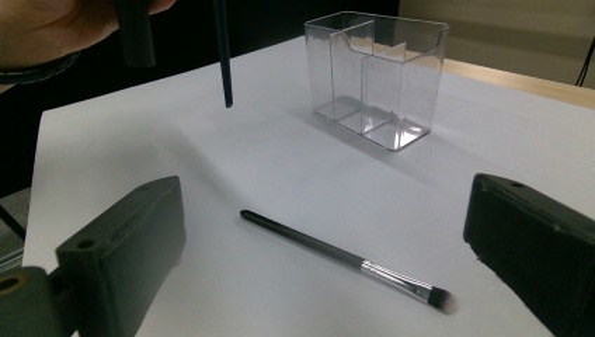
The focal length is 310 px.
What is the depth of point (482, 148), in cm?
27.2
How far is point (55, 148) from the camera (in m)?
0.368
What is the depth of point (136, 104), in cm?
44.6
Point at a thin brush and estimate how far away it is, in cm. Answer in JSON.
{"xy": [344, 257], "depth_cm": 19.3}
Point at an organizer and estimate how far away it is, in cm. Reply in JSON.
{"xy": [376, 77], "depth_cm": 25.8}
